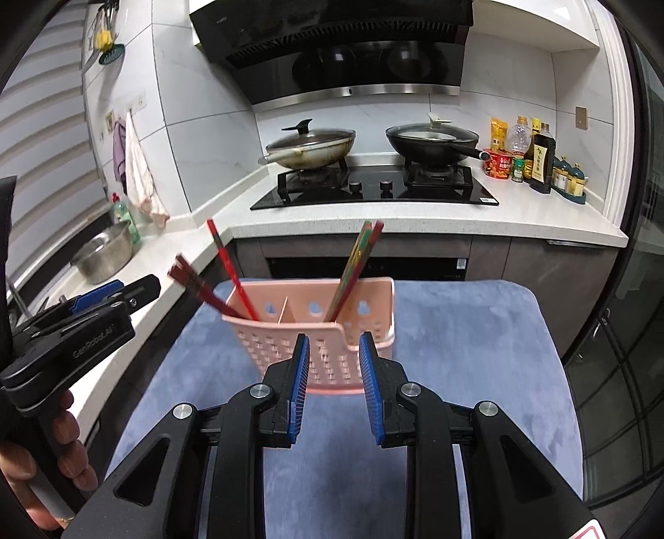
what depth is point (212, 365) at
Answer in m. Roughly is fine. It's 0.39 metres away.
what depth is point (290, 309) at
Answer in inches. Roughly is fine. I'd say 12 inches.
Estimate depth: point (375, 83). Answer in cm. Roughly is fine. It's about 78 centimetres away.
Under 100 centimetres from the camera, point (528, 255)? yes
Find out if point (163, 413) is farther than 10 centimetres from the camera yes
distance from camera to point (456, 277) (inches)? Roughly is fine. Its depth is about 27 inches.
